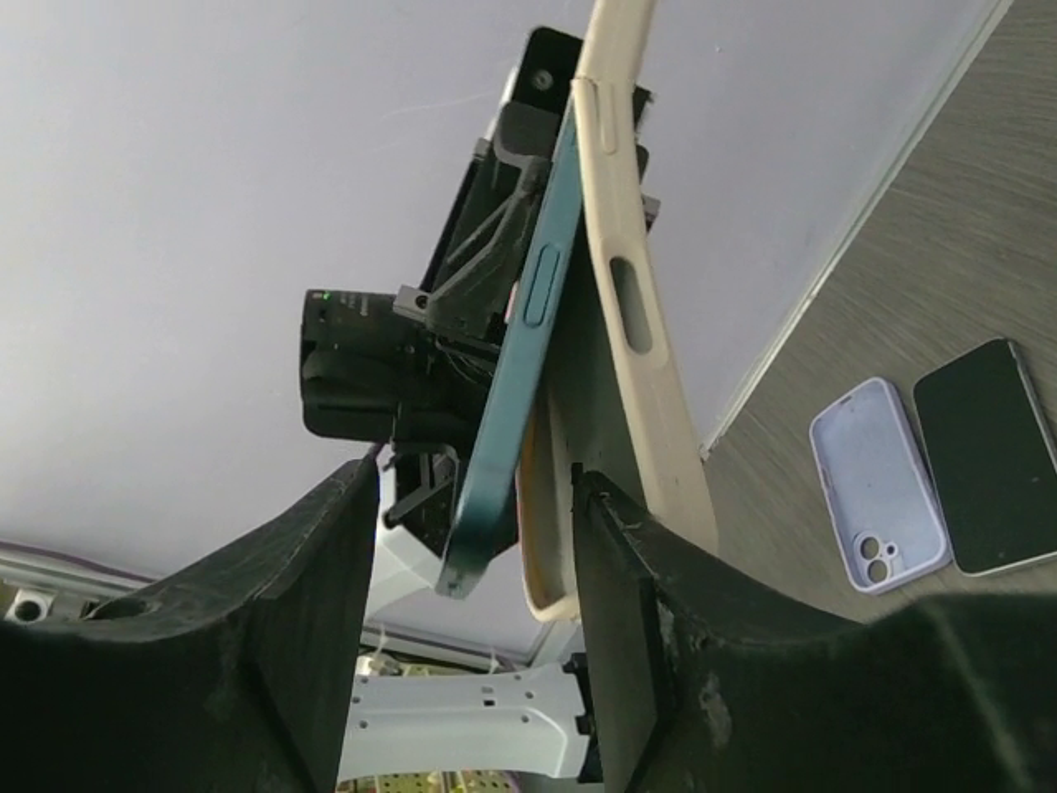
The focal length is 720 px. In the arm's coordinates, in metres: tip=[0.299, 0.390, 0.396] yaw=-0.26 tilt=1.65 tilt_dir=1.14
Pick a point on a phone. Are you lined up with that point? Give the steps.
Phone: pixel (1009, 508)
Where the gripper would land if lowered vertically: right of the picture
Offset right in the picture ≈ -0.044 m
Offset up in the picture ≈ 0.173 m
Picture right, in the arm's axes = (cos(yaw), sin(yaw)) = (cos(-0.26), sin(-0.26)) = (0.966, -0.257)
Picture up, in the arm's axes = (-sin(yaw), cos(yaw)) = (0.257, 0.966)
Move = offset right · picture right + offset up · picture up = -0.044 · (0.966, -0.257) + 0.173 · (0.257, 0.966) = (0.002, 0.178) m
Target = tip + move = (0.299, 0.390) + (0.002, 0.178) = (0.301, 0.568) m
Distance to move = √(0.002² + 0.178²) = 0.178 m
Lined up (within 0.02 m)? 0.178 ≥ 0.02, so no
